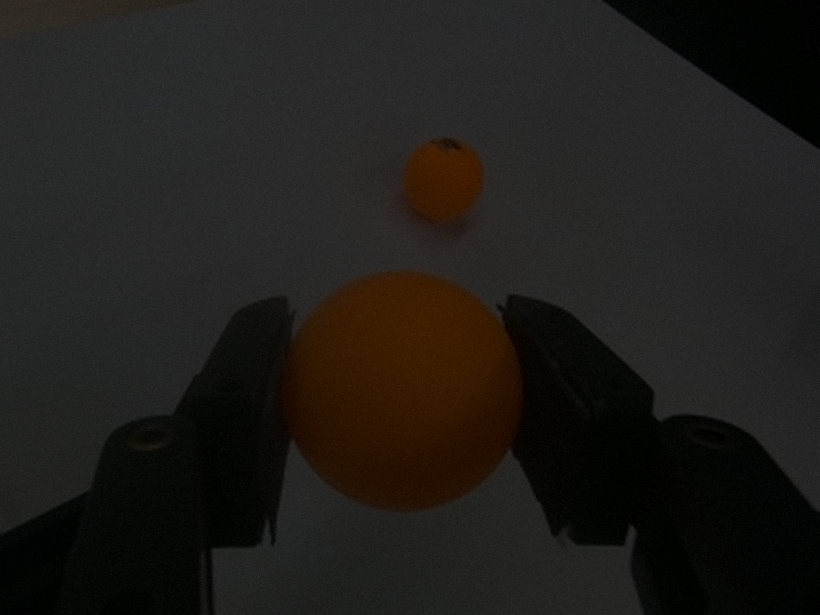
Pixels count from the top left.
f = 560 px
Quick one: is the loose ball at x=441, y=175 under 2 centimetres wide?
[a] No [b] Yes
a

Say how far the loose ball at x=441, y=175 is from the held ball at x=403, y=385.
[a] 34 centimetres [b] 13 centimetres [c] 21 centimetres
c

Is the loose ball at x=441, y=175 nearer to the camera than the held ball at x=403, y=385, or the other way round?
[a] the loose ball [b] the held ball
b

